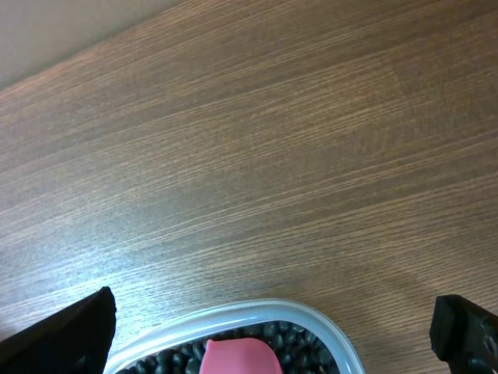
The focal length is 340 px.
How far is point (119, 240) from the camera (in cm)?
29.1
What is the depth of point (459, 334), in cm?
8.5
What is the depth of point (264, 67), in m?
0.294
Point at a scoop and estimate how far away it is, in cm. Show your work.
Position in the image: (241, 357)
Edge pixels: (203, 355), (276, 355)
Size in pixels = 276 − 203 = 73 px
True size ≈ 4.2 cm
Distance = focal length × true size / size in pixels = 340 × 4.2 / 73 = 19.6 cm
